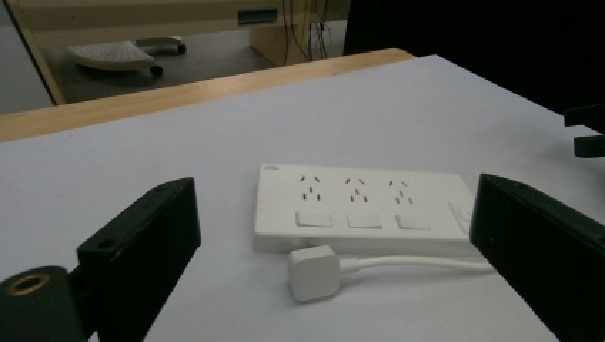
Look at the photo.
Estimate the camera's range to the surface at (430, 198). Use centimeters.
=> ~29.7 centimeters.
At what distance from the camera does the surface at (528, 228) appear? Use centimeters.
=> ~7.6 centimeters.
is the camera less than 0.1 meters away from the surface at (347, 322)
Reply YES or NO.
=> NO.
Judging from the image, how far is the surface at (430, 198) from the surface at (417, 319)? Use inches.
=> ~4.5 inches.
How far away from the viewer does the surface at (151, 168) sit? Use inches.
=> ~12.5 inches.
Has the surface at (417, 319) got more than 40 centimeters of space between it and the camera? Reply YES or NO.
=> NO.
